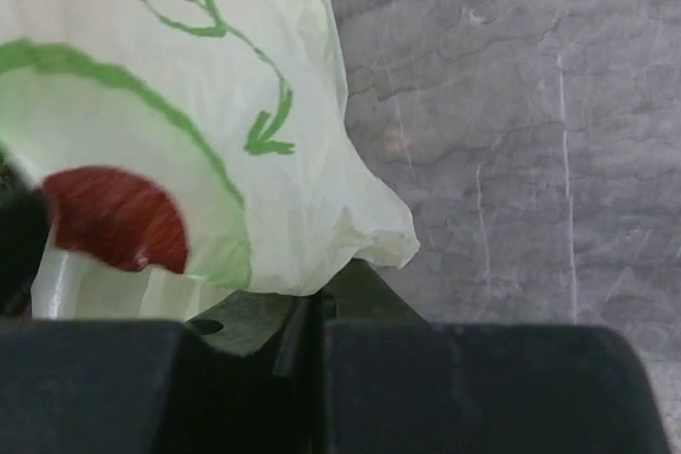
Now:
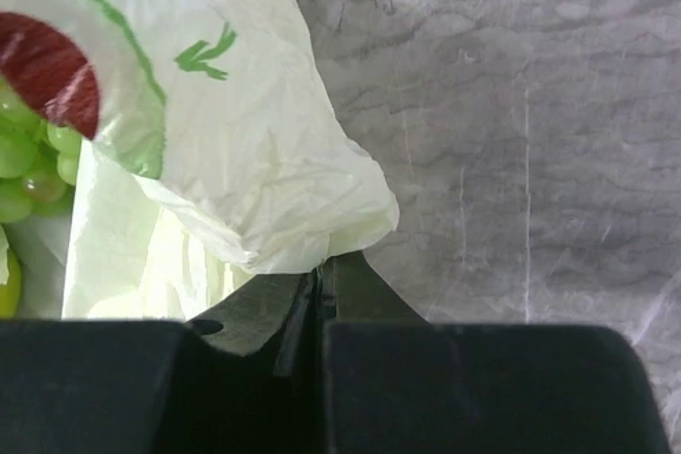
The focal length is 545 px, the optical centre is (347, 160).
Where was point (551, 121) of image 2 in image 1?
[597, 96]
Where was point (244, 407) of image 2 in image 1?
on the gripper
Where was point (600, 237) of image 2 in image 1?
[673, 251]
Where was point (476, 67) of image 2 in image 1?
[487, 29]
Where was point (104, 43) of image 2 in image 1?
moved
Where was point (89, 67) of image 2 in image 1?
moved
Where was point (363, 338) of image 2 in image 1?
on the gripper
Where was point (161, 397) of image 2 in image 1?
on the gripper
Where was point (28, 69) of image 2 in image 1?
moved
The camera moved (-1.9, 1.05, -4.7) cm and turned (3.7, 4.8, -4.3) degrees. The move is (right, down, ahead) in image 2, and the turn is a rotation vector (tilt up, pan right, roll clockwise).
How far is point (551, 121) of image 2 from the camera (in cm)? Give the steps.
Match in image 1: (597, 96)
Lens distortion: small
Without the rotation = (597, 96) rotated by (-3.7, -4.8, 4.3) degrees = (545, 149)
Parallax in y = 149 - 121 = 28 px
Pixels from centre = 149 - 160 = -11 px
Depth = (focal length * move down - pixels from centre * move ahead) / parallax = (545 * 1.05 - (-11) * (-4.7)) / 28 = (572.25 - 51.7) / 28 = 520.55 / 28 = 18.6 cm
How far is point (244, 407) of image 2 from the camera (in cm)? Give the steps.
Match in image 1: it moves with the camera, so can't triangulate
Estimated depth ≈ 5.1 cm
